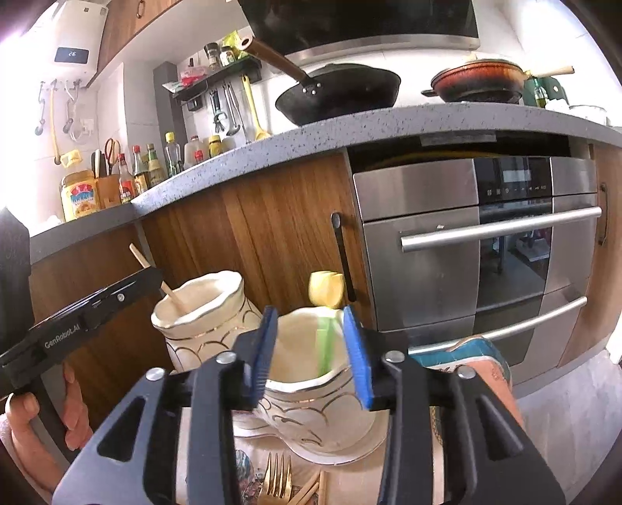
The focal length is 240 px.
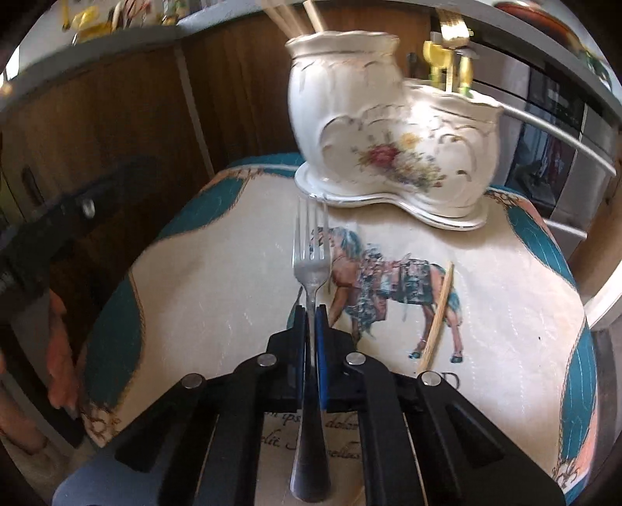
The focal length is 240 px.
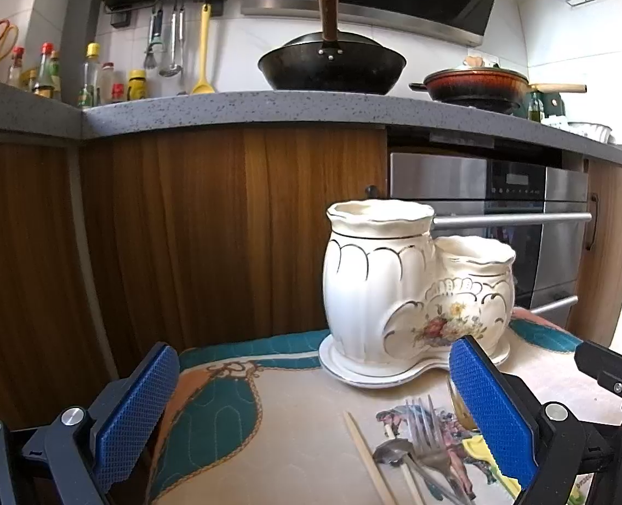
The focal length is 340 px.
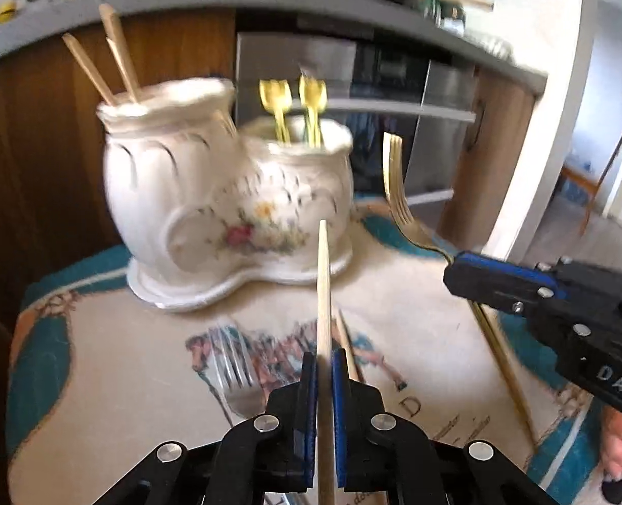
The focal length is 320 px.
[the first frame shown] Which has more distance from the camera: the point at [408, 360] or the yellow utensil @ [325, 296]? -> yellow utensil @ [325, 296]
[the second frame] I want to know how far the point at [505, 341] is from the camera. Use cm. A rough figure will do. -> 11
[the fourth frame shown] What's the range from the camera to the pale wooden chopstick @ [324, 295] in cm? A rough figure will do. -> 15
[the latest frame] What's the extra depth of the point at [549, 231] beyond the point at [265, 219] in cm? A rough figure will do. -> 142
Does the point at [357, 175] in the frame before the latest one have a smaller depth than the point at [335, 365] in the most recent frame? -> no
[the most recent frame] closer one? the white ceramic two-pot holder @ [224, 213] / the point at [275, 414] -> point at [275, 414]
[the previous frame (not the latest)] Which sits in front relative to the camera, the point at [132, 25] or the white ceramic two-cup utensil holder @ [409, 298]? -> white ceramic two-cup utensil holder @ [409, 298]
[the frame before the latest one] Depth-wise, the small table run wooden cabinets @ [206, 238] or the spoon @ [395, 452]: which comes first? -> spoon
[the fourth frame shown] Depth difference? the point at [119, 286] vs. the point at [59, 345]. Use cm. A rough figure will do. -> 6
